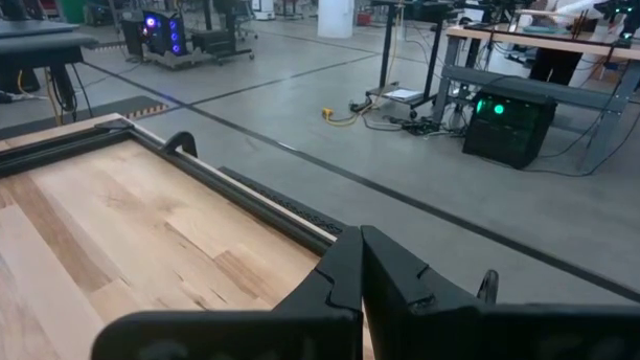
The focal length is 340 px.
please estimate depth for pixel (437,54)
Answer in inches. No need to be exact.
139 in.

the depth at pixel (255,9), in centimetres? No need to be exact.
591 cm.

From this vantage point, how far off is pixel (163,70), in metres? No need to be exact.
4.27 m.

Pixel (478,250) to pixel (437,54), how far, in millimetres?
2521 mm.

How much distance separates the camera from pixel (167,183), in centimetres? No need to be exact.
59 cm.

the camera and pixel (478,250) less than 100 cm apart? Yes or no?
No.

